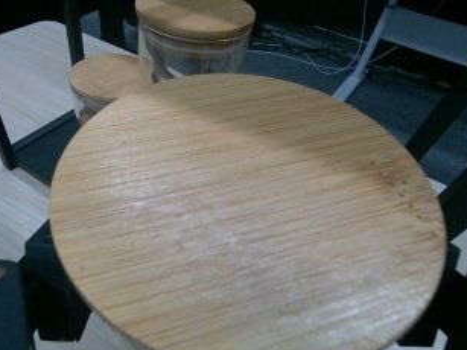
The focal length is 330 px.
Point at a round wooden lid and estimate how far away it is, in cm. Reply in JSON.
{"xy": [247, 212], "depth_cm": 6.6}
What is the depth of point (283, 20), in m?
2.108
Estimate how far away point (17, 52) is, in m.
0.467
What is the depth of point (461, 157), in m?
1.428
